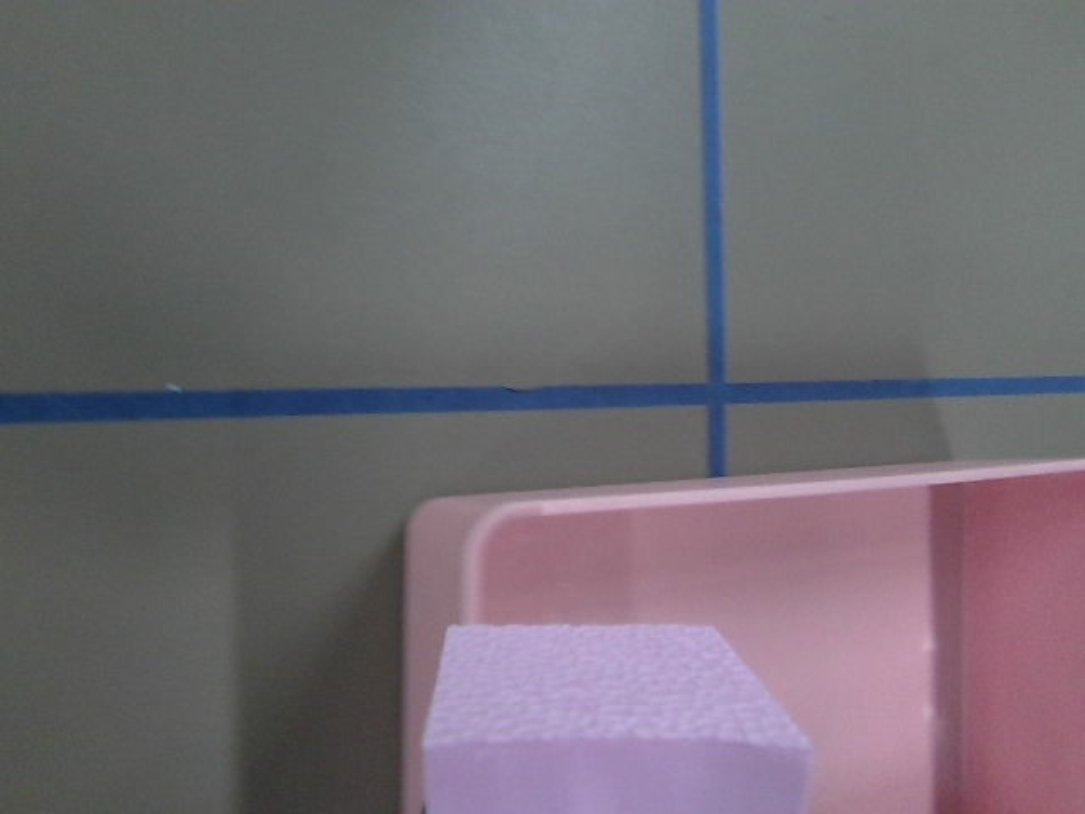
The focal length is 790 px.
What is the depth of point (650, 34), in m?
0.35
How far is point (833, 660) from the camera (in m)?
0.39
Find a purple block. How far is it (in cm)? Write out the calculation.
Position in the image: (555, 719)
Edge pixels: (428, 719), (787, 719)
Size in pixels = 787 - 428 = 359 px
Physical size ≈ 5.0 cm
Depth = focal length · physical size / size in pixels = 790 · 5.0 / 359 = 11.0 cm
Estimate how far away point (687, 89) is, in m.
0.35
